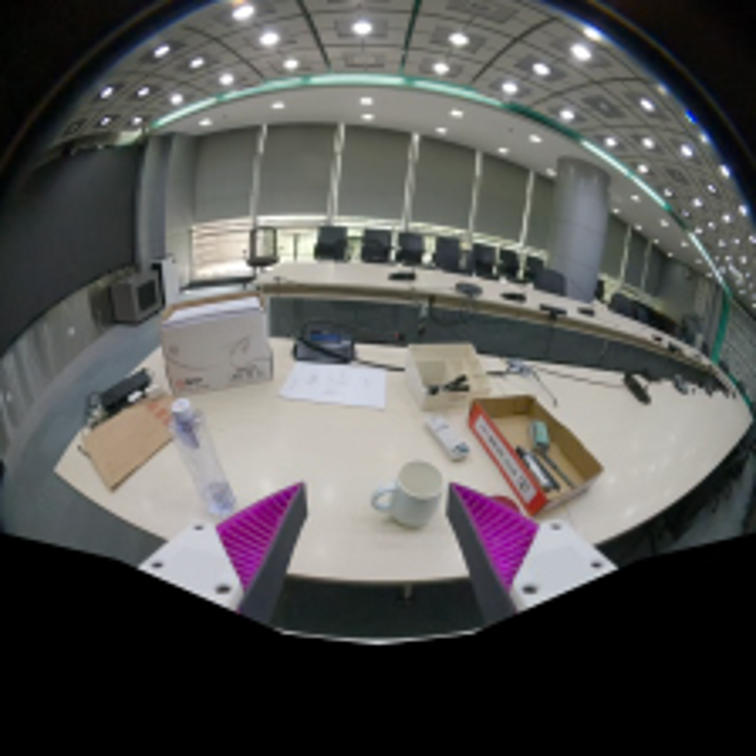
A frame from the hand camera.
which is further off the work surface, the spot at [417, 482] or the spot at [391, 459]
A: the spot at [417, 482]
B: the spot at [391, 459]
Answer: A
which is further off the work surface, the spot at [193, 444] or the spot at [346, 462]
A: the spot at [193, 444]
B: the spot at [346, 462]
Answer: A
